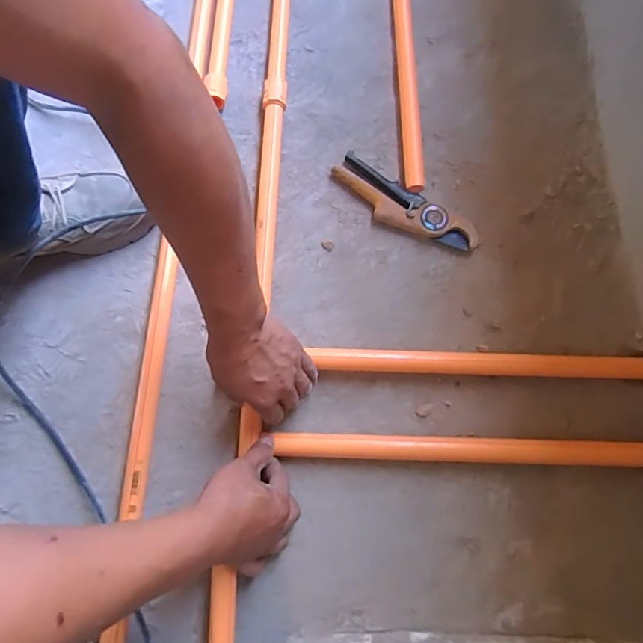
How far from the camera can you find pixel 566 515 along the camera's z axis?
22.21 inches

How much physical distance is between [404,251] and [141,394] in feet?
1.230

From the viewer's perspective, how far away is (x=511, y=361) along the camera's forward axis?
1.873 feet

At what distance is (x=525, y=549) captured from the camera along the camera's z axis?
55.7 centimetres

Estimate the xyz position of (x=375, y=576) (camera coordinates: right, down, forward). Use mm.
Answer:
(57, 272, 544)

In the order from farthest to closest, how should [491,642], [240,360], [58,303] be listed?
[58,303] → [491,642] → [240,360]

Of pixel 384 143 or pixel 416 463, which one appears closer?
pixel 416 463

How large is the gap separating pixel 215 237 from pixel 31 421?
0.387 m

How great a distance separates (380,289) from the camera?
609mm

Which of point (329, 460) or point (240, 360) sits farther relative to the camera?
point (329, 460)

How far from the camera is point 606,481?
0.568 meters

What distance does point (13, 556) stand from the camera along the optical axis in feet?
0.978

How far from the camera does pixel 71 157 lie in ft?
2.036

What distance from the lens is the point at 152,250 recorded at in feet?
1.986

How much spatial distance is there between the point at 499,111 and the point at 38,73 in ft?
2.080

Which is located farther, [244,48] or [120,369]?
[244,48]

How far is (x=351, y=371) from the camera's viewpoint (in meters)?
0.586

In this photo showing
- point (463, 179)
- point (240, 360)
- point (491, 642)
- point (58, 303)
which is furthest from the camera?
point (463, 179)

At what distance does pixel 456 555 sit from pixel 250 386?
30.4cm

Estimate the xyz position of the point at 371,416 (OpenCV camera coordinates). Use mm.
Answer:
(58, 111, 579)

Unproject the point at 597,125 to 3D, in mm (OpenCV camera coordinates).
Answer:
(400, -286, 666)

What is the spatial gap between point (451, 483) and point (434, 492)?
2.4 centimetres

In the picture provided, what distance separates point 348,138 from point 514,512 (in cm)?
51.6
